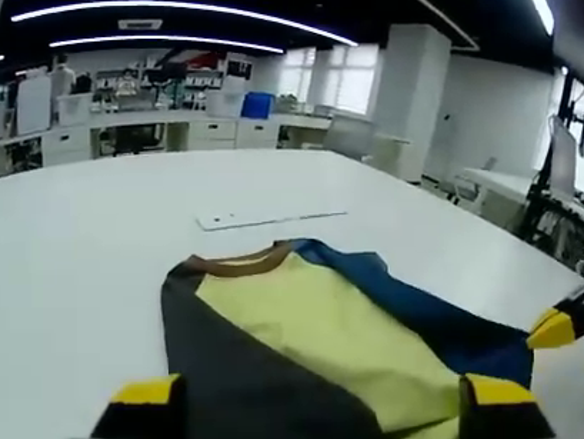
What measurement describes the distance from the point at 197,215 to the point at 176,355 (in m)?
0.323

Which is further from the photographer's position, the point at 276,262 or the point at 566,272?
the point at 566,272

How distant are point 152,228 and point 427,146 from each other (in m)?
4.737

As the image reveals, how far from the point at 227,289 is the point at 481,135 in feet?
17.285

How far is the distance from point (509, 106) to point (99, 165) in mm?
5350

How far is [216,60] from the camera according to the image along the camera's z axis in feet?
20.239

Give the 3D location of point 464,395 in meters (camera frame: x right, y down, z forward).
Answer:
(0.061, 0.062, 0.081)

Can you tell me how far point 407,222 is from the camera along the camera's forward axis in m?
0.619

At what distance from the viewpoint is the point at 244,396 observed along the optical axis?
172mm

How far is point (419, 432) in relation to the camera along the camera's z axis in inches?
6.16

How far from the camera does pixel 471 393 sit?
76 mm

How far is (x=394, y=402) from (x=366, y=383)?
26mm

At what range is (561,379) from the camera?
0.213 metres

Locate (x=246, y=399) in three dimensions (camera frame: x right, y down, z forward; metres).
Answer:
(-0.032, 0.116, 0.171)

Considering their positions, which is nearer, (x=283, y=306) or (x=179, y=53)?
(x=283, y=306)

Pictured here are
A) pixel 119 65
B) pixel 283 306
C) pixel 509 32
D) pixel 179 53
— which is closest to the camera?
pixel 283 306

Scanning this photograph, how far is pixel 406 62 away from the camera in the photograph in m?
3.866

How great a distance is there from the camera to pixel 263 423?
0.155 metres

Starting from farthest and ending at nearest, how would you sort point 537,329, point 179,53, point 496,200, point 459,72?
1. point 179,53
2. point 459,72
3. point 496,200
4. point 537,329

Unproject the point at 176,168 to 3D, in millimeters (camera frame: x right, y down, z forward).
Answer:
(-315, -145, 776)

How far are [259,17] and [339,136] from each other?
3490mm

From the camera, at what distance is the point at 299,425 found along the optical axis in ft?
0.507

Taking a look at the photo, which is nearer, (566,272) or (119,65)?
(566,272)
